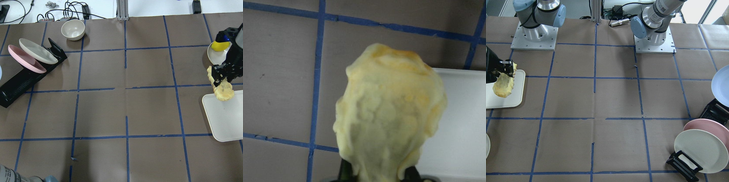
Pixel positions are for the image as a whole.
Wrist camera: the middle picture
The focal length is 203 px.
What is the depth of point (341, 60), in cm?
33.1
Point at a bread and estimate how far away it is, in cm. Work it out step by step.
Pixel: (390, 120)
Edge pixels: (335, 111), (427, 138)
Apparent size = √((427 - 335)² + (138 - 111)²) = 96 px
Physical size ≈ 6.4 cm
Distance from the camera = focal length · physical size / apparent size = 203 · 6.4 / 96 = 13.5 cm
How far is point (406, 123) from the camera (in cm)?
12.7
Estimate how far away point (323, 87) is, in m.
0.35
